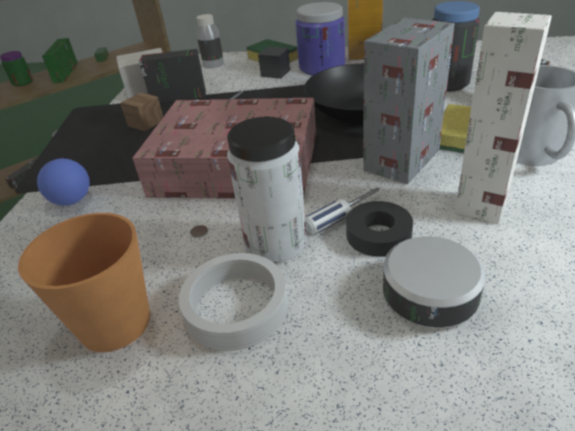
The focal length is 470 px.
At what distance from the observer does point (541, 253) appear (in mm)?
450

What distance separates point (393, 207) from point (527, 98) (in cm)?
16.3

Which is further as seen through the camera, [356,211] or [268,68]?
[268,68]

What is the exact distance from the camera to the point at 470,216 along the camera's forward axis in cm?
50.0

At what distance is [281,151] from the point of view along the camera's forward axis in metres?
0.400

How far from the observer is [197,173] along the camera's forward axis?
55.1 cm

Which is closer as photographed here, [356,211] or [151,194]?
[356,211]

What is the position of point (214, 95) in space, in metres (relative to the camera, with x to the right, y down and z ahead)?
(-0.127, -0.208, 0.817)

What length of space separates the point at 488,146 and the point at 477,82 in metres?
0.064

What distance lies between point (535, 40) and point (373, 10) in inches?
20.35

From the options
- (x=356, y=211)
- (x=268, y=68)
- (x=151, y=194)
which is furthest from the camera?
(x=268, y=68)

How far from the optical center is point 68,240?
408 millimetres

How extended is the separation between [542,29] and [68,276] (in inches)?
17.46

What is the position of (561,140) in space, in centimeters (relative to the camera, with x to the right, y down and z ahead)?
(32.5, -8.8, 55.0)

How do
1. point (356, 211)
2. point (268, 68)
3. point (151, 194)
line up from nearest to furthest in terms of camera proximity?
1. point (356, 211)
2. point (151, 194)
3. point (268, 68)

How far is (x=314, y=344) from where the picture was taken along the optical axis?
0.392 metres

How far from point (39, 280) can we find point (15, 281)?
13.4cm

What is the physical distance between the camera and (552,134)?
538mm

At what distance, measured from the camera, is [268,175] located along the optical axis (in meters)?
0.405

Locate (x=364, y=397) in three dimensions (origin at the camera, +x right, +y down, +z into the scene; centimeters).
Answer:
(5.8, 13.6, 35.1)

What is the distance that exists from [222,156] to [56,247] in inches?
7.97

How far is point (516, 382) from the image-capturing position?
1.143 feet
